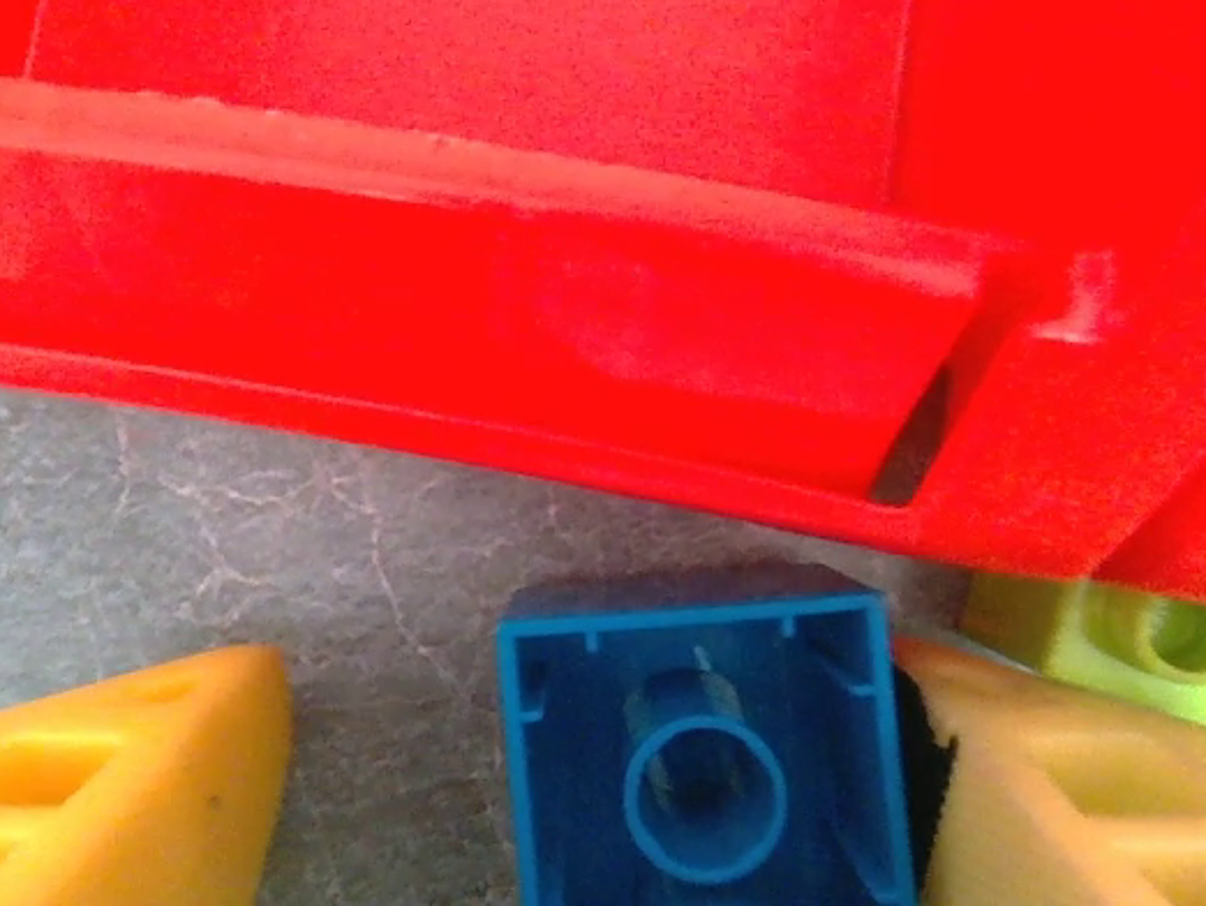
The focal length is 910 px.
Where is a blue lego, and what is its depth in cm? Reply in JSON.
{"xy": [712, 676], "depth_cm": 8.4}
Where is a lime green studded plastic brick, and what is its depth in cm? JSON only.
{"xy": [1112, 650], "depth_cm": 8.0}
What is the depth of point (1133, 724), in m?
0.070
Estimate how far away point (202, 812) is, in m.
0.076
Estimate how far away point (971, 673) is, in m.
0.080
